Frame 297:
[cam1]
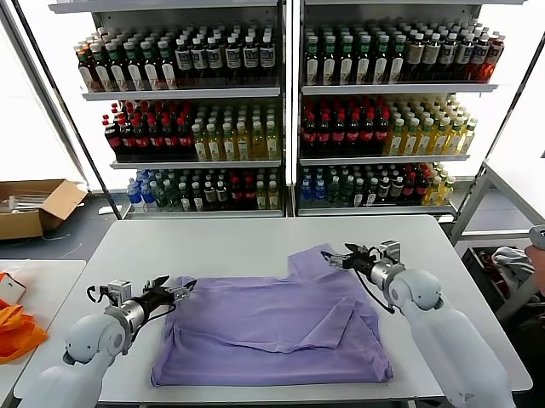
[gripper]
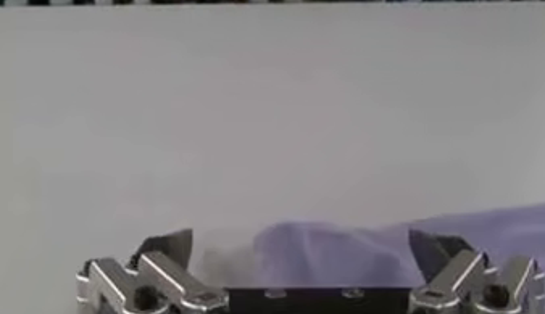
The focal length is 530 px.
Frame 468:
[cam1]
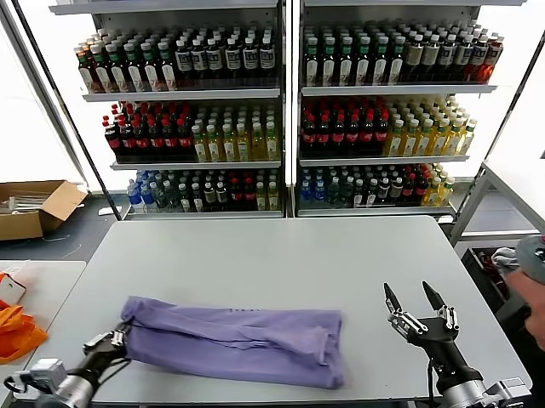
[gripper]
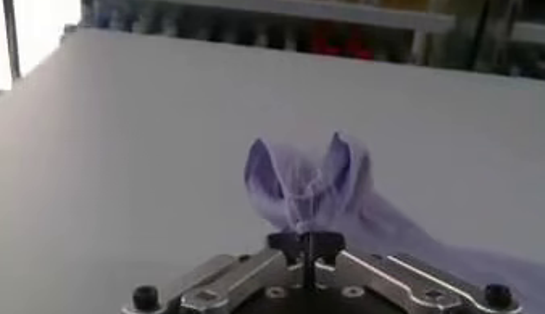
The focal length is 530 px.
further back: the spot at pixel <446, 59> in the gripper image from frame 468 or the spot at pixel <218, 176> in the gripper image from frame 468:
spot at pixel <446, 59> in the gripper image from frame 468
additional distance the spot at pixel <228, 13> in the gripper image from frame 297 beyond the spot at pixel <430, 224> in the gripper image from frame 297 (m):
0.15
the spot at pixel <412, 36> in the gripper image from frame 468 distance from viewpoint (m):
1.33
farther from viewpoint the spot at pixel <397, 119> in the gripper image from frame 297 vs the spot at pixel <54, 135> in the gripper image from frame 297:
spot at pixel <397, 119> in the gripper image from frame 297
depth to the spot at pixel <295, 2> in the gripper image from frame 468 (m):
1.08
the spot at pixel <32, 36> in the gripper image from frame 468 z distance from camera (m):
1.44
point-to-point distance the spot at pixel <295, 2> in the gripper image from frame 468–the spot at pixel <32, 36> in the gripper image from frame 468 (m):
0.79
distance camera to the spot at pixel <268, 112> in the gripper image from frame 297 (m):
0.32
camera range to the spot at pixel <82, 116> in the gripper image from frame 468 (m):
0.44
